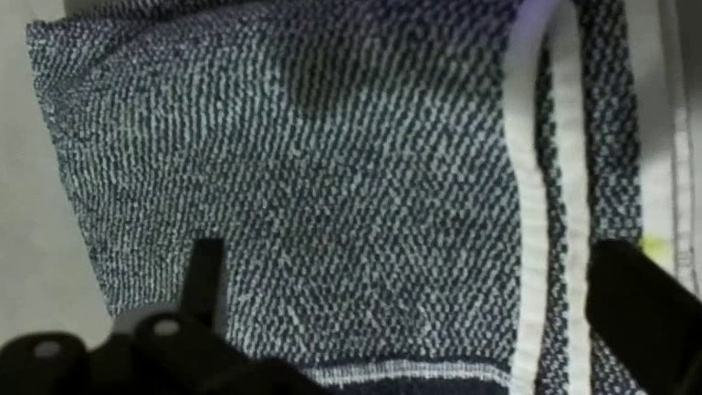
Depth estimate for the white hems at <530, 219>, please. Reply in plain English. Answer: The estimated depth of the white hems at <530, 219> from the camera is 189 millimeters.
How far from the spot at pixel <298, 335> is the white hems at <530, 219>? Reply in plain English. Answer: Measured point to point, the white hems at <530, 219> and the spot at pixel <298, 335> are 94 millimeters apart.
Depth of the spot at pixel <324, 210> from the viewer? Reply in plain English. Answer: The spot at pixel <324, 210> is at a depth of 213 millimeters.
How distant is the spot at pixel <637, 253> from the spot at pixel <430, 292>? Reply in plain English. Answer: The distance from the spot at pixel <430, 292> to the spot at pixel <637, 253> is 77 millimeters.
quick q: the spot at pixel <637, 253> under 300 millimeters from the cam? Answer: yes
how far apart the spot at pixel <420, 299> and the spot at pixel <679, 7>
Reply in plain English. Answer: From the spot at pixel <420, 299> to the spot at pixel <679, 7> it is 113 millimeters.
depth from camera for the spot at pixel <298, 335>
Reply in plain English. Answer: Relative to the camera, the spot at pixel <298, 335> sits at a depth of 238 millimeters.
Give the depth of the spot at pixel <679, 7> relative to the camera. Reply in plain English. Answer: The spot at pixel <679, 7> sits 195 millimeters from the camera.
